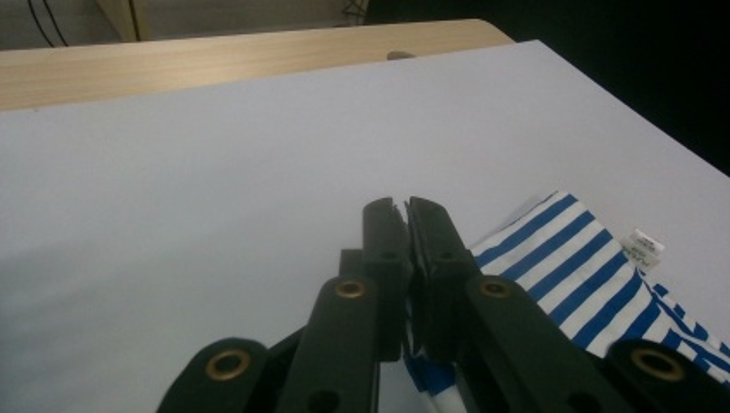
> Tell me the distance from the viewpoint to the small white label. (Unit: inches) Return JSON.
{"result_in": 11.4}
> Quick check: width of the small white label? (Unit: inches) Return JSON.
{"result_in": 1.1}
> Where along the depth axis is the striped cloth, counting from the camera? (Unit: inches) Return JSON.
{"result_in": 10.5}
